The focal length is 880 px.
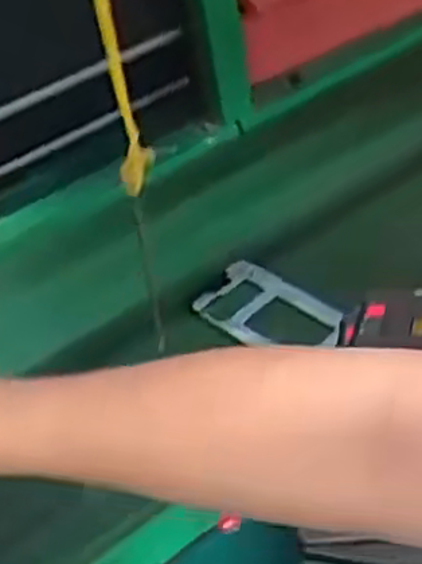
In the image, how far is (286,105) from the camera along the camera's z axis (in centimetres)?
107.9

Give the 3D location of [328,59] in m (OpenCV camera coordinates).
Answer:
(0.142, -0.266, 1.068)

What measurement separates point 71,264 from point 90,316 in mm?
57

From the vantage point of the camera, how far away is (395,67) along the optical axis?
3.607 feet

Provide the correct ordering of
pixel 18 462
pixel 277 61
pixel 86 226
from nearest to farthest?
pixel 18 462 → pixel 86 226 → pixel 277 61

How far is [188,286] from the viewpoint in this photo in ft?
2.636

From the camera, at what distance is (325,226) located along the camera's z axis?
2.833 feet

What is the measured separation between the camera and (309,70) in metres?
1.067

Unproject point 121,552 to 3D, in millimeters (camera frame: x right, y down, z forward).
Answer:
(-60, 183, 592)

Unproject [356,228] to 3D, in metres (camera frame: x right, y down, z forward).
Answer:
(0.140, -0.051, 0.839)

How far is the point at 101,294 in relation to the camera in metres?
0.852

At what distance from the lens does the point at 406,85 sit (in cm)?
111.4

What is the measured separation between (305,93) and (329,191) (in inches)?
8.16

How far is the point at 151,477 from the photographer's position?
414 millimetres

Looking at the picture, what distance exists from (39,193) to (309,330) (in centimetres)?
35.4

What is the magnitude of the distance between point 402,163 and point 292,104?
208 mm

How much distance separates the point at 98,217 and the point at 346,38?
41.2 cm

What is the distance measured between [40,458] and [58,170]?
55.4 cm

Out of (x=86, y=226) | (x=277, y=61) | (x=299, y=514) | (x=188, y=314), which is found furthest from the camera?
(x=277, y=61)

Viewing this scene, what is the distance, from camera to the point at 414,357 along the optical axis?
383 millimetres

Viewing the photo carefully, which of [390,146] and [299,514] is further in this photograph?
[390,146]

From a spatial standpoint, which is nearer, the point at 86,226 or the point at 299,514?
the point at 299,514
